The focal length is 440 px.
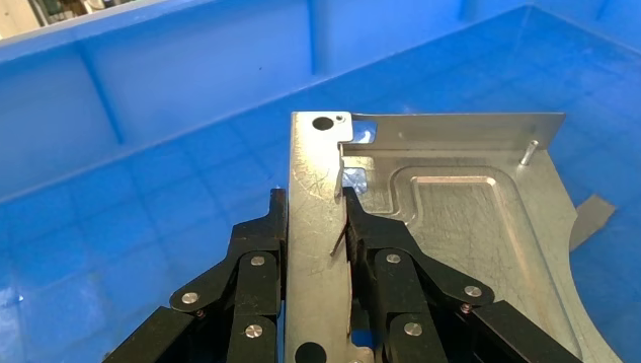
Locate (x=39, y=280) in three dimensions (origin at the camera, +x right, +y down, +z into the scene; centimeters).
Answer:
(-15.4, 5.4, 22.7)

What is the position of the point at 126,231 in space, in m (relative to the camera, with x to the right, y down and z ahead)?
(-0.115, 0.030, 0.250)

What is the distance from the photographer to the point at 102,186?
10.80 inches

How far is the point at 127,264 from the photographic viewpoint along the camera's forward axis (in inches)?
9.25

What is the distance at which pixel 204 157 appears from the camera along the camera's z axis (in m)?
0.293

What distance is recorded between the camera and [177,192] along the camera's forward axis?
27.2cm

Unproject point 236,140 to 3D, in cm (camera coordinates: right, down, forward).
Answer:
(-5.9, -2.8, 30.4)

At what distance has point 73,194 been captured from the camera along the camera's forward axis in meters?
0.269

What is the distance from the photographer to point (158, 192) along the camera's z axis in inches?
10.70

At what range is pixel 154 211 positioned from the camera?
261 millimetres

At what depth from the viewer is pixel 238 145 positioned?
0.301 metres

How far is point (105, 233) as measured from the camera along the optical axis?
249 millimetres
